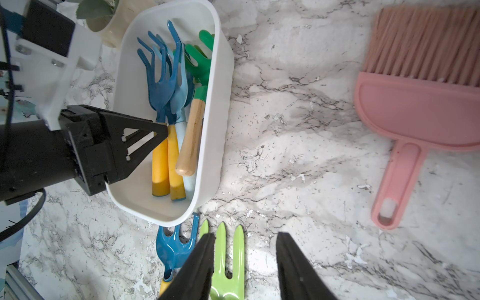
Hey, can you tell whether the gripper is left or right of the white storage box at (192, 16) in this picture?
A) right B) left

A)

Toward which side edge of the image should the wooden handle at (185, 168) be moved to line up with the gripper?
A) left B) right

B)

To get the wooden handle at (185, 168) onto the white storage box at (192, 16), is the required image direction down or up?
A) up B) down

A)

